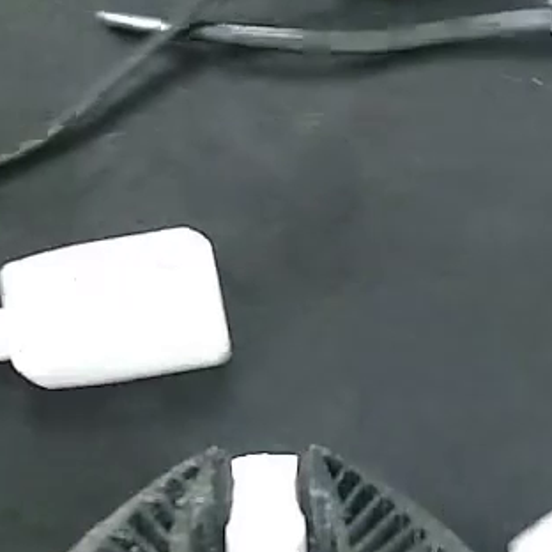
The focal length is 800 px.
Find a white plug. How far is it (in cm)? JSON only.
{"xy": [124, 308], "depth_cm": 18.8}
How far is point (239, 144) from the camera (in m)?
0.221
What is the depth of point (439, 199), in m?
0.222
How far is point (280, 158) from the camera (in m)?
0.221
